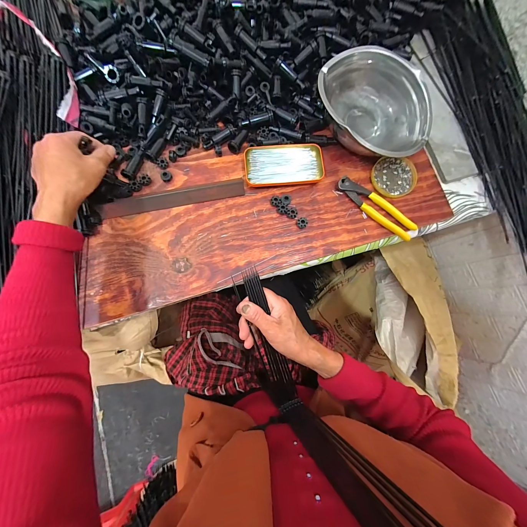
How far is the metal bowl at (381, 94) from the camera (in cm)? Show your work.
Edges: (322, 101), (430, 101)
True span across the line of sight ≈ 20.0 cm
Span in the image = 430 − 322 = 108 px
Focal length ≈ 230 px
Depth = focal length × true span / span in the image = 230 × 20.0 / 108 = 42.6 cm
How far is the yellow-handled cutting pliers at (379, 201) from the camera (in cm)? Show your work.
Edges: (337, 182), (412, 237)
True span across the line of sight ≈ 17.1 cm
Span in the image = √((412 − 337)² + (237 − 182)²) = 93 px
Depth = focal length × true span / span in the image = 230 × 17.1 / 93 = 42.3 cm
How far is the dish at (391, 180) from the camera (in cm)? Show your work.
Edges: (370, 177), (417, 177)
True span across the line of sight ≈ 8.9 cm
Span in the image = 417 − 370 = 47 px
Depth = focal length × true span / span in the image = 230 × 8.9 / 47 = 43.6 cm
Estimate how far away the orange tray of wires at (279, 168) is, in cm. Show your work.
Edges: (244, 167), (323, 162)
True span across the line of sight ≈ 14.6 cm
Span in the image = √((323 − 244)² + (167 − 162)²) = 79 px
Depth = focal length × true span / span in the image = 230 × 14.6 / 79 = 42.5 cm
